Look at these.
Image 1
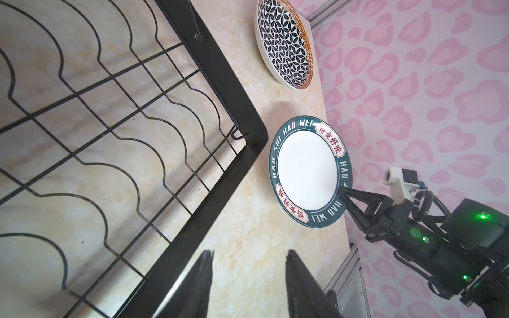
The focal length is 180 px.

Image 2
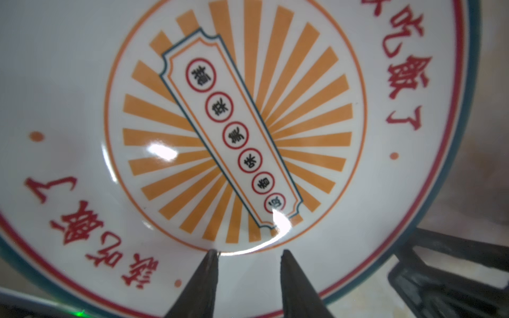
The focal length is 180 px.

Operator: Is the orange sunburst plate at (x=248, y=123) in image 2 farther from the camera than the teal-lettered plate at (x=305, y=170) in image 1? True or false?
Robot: False.
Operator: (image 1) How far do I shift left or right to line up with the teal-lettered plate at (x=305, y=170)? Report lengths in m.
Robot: 0.111 m to the right.
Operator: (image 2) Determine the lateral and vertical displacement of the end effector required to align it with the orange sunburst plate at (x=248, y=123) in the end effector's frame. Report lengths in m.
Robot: 0.000 m to the left and 0.063 m up.
